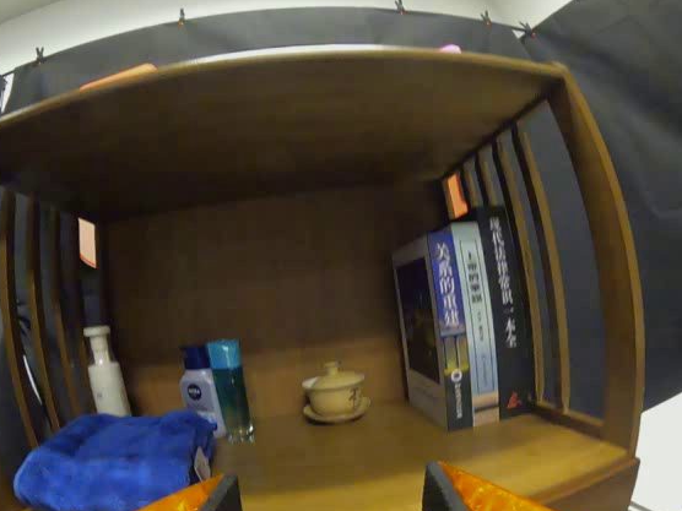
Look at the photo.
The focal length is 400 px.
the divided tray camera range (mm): Not found
the folded blue towel z distance from camera (mm): 266
the spot at (431, 314) distance to camera (mm): 446
the white bottle near (104, 370) depth (from camera) (mm): 440
